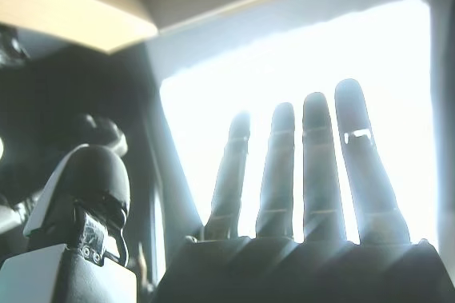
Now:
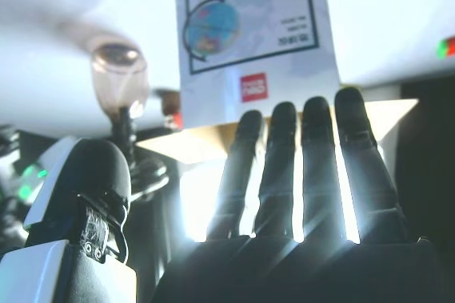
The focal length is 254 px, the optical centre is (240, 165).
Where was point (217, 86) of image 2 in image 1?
out of view
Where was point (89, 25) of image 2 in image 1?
out of view
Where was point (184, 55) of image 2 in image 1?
out of view
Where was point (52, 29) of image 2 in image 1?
out of view
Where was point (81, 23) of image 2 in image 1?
out of view
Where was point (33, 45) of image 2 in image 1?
out of view
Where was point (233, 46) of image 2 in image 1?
out of view
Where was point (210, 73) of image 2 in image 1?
out of view
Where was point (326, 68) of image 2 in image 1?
out of view
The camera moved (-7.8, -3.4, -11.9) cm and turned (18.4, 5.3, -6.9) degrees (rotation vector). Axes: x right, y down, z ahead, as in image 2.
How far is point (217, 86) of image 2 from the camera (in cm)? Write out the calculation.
In image 1: out of view, so can't triangulate
Depth by eye ≈ 24.8 cm
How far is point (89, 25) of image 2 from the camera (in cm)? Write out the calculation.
In image 1: out of view, so can't triangulate
Depth by eye ≈ 34.6 cm
